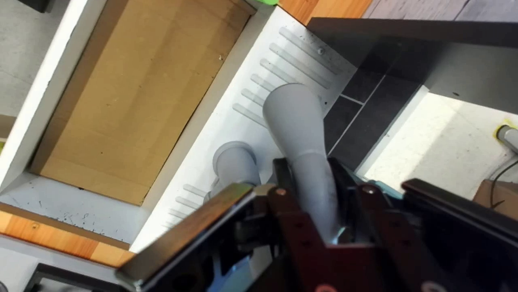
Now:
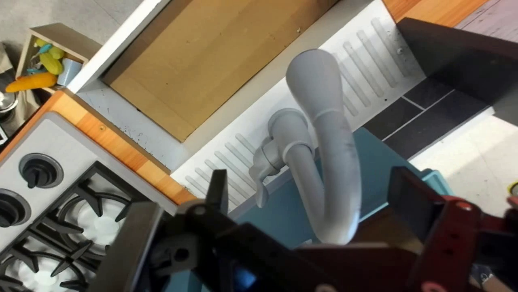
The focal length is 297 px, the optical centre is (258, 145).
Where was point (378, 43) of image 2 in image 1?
[296, 50]
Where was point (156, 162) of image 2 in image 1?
[108, 241]
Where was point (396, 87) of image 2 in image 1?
[331, 87]
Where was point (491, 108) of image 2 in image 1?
[424, 87]
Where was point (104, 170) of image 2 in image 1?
[51, 271]
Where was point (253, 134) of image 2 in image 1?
[201, 180]
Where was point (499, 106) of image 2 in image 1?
[431, 83]
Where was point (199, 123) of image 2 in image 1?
[152, 181]
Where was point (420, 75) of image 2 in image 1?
[350, 68]
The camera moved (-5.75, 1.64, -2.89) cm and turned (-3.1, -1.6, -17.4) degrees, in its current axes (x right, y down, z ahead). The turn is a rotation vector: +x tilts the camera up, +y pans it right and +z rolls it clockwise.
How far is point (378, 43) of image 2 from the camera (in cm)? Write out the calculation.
In image 1: (296, 50)
Lens distortion: small
With the camera's turn undone = (296, 50) rotated by (3.1, 1.6, 17.4) degrees = (335, 49)
Parallax in x = 335 - 378 = -43 px
Pixels from centre = 335 - 258 = 77 px
Depth = (focal length * move right - pixels from centre * move ahead) / parallax = (297 * (-5.75) - 77 * (-2.89)) / (-43) = (-1707.75 - (-222.53)) / (-43) = -1485.22 / (-43) = 34.5 cm
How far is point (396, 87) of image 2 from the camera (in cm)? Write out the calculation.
In image 1: (331, 87)
Lens distortion: small
With the camera's turn undone = (331, 87) rotated by (3.1, 1.6, 17.4) degrees = (357, 96)
Parallax in x = 357 - 396 = -39 px
Pixels from centre = 357 - 258 = 99 px
Depth = (focal length * move right - pixels from centre * move ahead) / parallax = (297 * (-5.75) - 99 * (-2.89)) / (-39) = (-1707.75 - (-286.11)) / (-39) = -1421.64 / (-39) = 36.5 cm
